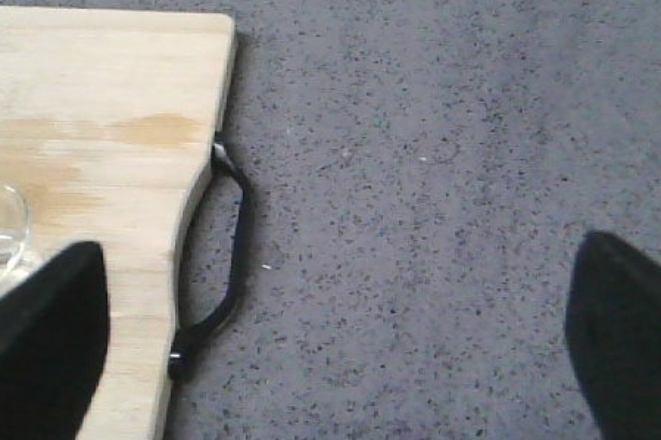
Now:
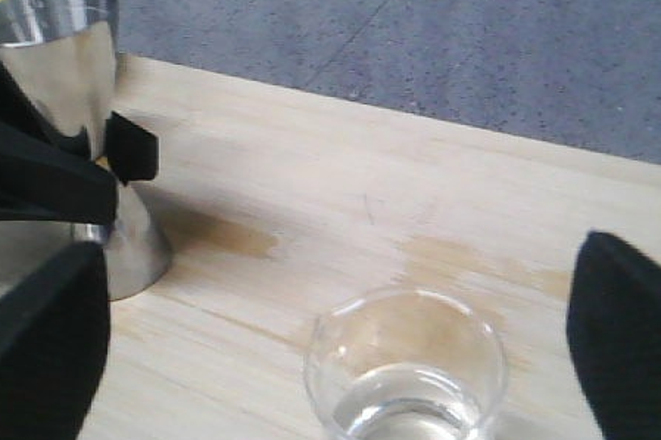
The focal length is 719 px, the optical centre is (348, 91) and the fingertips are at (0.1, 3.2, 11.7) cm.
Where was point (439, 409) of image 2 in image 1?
[15, 258]
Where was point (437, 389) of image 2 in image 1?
[8, 245]
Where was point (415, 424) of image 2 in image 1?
out of view
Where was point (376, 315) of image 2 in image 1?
out of view
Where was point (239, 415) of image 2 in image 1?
out of view
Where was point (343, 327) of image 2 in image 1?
out of view
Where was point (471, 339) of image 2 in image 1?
[15, 204]
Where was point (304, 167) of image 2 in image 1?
out of view
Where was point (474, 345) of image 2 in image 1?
[17, 207]
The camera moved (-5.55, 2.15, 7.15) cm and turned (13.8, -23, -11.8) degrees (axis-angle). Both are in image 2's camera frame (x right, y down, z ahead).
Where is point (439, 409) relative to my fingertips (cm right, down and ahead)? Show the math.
In image 1: (15, 258)
Lens distortion: small
With the camera's turn undone = (15, 258) rotated by (-13.8, 23, 11.8) degrees = (269, 384)
Shift in x = 269 − 439 = -170 px
Pixels from centre = 269 − 348 = -79 px
Depth = (focal length × move right − pixels from centre × move ahead) / shift = (719 × (-5.55) − (-79) × 7.15) / (-170) = (-3990.45 − (-564.85)) / (-170) = -3425.6 / (-170) = 20.2 cm
Right of the camera = (x − centre x) × depth / focal length = (439 − 348) × 20.2 / 719 = 2.6 cm
Down from the camera = (y − centre y) × depth / focal length = (409 − 91) × 20.2 / 719 = 8.9 cm
From the fingertips = (right, down, depth) − fingertips = (2.6, 8.9, 20.2) − (0.1, 3.2, 11.7) = (2.5, 5.7, 8.5) cm
Between the fingers? no
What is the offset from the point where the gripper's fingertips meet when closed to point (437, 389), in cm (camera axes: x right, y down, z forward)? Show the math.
In image 1: (8, 245)
Lens distortion: small
With the camera's turn undone = (8, 245) rotated by (-13.8, 23, 11.8) degrees = (267, 369)
Shift in x = 267 − 437 = -170 px
Pixels from centre = 267 − 348 = -81 px
Depth = (focal length × move right − pixels from centre × move ahead) / shift = (719 × (-5.55) − (-81) × 7.15) / (-170) = (-3990.45 − (-579.15)) / (-170) = -3411.3 / (-170) = 20.1 cm
Right of the camera = (x − centre x) × depth / focal length = (437 − 348) × 20.1 / 719 = 2.5 cm
Down from the camera = (y − centre y) × depth / focal length = (389 − 91) × 20.1 / 719 = 8.3 cm
From the fingertips = (right, down, depth) − fingertips = (2.5, 8.3, 20.1) − (0.1, 3.2, 11.7) = (2.4, 5.1, 8.4) cm
Between the fingers? no
